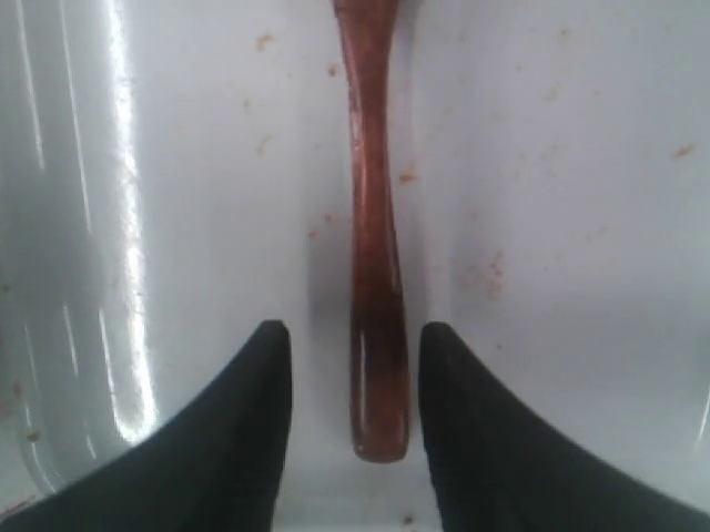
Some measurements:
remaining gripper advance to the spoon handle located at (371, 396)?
Around 0.007 m.

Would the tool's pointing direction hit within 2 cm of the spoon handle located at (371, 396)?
Yes.

